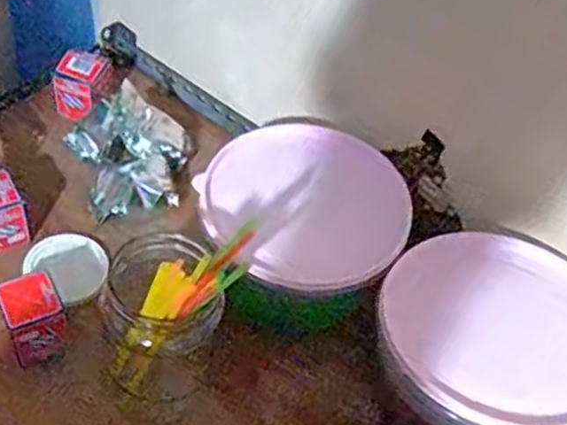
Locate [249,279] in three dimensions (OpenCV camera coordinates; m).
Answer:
(-0.031, 0.059, 0.611)

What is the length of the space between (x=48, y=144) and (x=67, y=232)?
0.147 m

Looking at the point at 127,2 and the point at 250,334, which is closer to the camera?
the point at 250,334

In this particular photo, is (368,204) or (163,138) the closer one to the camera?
(368,204)

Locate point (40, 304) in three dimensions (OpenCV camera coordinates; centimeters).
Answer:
(-21.8, 8.2, 59.6)

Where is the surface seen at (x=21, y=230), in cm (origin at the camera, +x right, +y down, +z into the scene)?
(-27.0, 1.8, 68.8)

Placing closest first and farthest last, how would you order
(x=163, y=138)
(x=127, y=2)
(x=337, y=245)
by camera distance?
(x=337, y=245) → (x=163, y=138) → (x=127, y=2)

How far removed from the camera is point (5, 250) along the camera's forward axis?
2.235 ft

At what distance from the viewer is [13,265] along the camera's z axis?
0.682 metres

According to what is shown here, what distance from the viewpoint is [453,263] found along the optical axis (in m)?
0.650

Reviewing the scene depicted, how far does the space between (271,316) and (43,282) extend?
20.8 cm

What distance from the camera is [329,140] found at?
2.348 feet

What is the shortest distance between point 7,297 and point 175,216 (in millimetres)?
222

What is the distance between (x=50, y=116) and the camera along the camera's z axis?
0.822m

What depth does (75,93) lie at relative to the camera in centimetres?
80.2

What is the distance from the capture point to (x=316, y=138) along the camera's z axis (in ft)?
2.344

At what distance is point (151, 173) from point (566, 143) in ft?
1.280

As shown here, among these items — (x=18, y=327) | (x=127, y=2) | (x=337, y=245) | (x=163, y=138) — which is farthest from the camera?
(x=127, y=2)

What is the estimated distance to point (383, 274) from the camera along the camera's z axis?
0.626 metres

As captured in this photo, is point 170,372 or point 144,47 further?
point 144,47

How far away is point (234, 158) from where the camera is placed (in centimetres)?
68.3

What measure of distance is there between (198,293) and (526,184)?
339 mm

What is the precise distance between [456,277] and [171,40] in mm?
481
